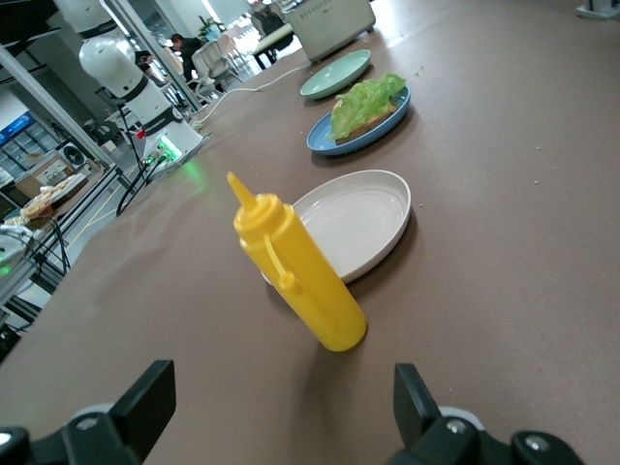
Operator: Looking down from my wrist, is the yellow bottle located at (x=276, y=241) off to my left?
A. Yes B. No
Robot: A
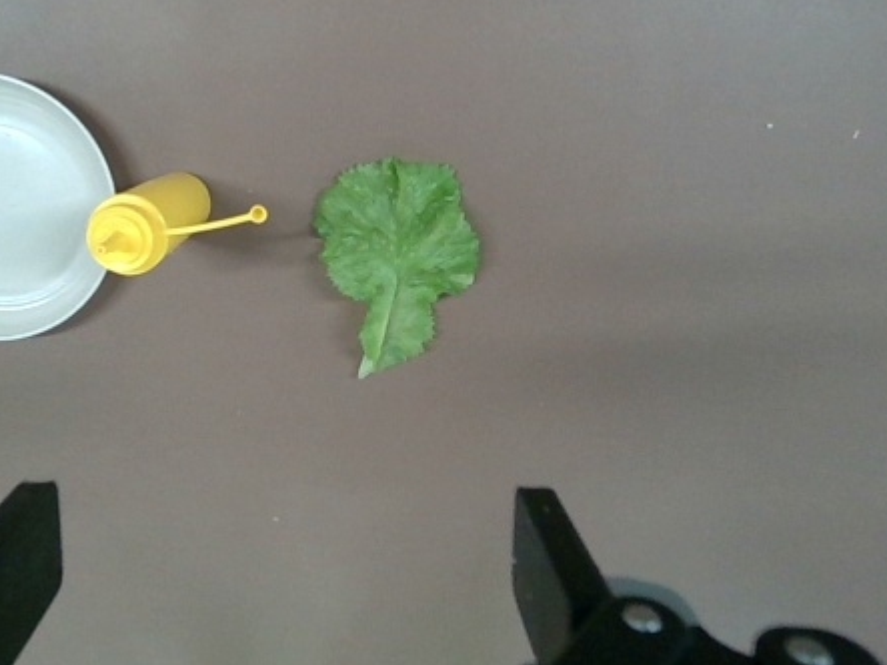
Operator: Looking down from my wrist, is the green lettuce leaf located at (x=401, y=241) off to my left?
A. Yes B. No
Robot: B
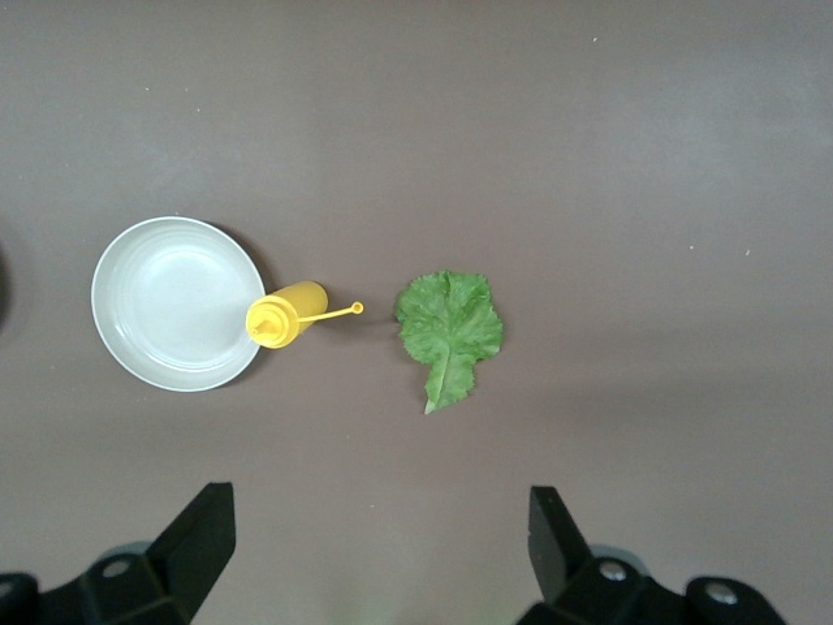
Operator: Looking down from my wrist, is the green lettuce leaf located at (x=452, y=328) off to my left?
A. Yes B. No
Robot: B
